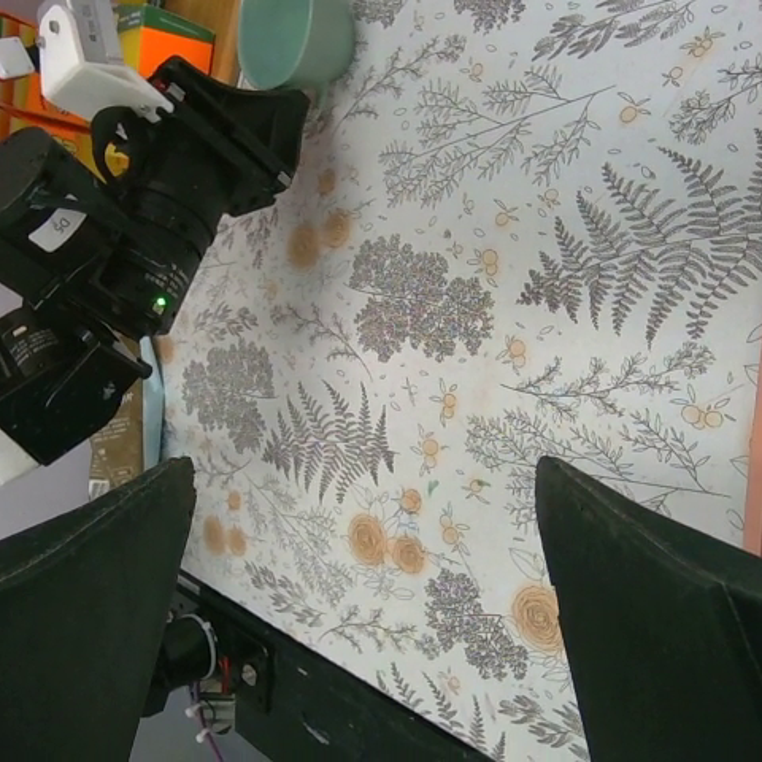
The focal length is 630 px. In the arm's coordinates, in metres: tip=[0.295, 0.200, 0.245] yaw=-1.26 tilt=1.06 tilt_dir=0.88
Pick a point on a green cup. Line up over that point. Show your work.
Green cup: at (281, 46)
Where the gripper would land: (684, 411)
Error right in the image ≈ -0.280 m
Error up in the image ≈ 0.264 m
Image right, in the arm's axes = (cos(yaw), sin(yaw)) = (cos(-1.26), sin(-1.26)) = (0.306, -0.952)
Image up, in the arm's axes = (-sin(yaw), cos(yaw)) = (0.952, 0.306)
Move = error right * image right + error up * image up = -0.280 * (0.306, -0.952) + 0.264 * (0.952, 0.306) = (0.166, 0.347) m
Target = tip + move = (0.295, 0.200) + (0.166, 0.347) = (0.461, 0.547) m
Distance to move = sqrt(0.166^2 + 0.347^2) = 0.385 m
Lined up before the move (within 0.02 m)? 0.385 >= 0.02, so no
